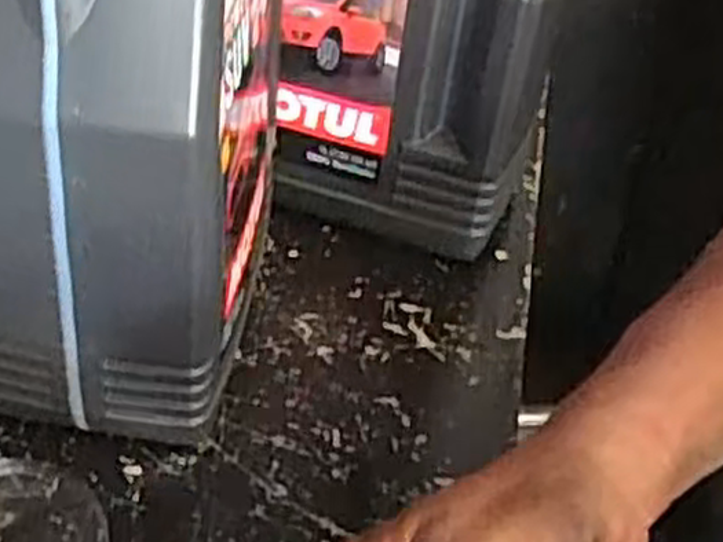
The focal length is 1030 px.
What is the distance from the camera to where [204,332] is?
1.636 feet

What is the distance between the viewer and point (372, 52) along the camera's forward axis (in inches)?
24.49

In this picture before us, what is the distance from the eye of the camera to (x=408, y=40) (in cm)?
61.9

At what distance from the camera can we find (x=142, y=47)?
15.89 inches

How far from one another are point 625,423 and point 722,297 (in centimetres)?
5.8

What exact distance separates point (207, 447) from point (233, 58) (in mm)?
215

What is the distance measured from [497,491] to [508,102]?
35.3 cm

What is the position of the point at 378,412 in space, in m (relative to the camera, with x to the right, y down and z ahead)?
(0.008, 0.078, 0.588)

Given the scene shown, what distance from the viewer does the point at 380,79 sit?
631 millimetres

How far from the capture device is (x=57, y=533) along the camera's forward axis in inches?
19.86

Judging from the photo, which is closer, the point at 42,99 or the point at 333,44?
the point at 42,99

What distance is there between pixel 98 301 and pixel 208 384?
0.249ft

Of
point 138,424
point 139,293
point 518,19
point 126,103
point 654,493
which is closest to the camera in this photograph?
point 654,493

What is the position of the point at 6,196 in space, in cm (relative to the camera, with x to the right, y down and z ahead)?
(-15.6, -3.3, 44.0)

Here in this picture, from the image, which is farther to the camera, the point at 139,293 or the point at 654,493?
the point at 139,293

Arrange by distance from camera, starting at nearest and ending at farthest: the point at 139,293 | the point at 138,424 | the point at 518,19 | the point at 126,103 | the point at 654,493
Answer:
the point at 654,493
the point at 126,103
the point at 139,293
the point at 138,424
the point at 518,19

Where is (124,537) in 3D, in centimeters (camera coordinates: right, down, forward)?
(-11.8, 13.2, 51.0)

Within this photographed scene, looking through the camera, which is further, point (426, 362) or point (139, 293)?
point (426, 362)

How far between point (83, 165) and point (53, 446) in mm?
187

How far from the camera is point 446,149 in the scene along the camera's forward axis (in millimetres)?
645

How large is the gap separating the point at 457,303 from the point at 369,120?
0.128 meters

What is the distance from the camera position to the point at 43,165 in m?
0.430

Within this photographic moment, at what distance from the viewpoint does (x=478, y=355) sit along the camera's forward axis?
63.4cm
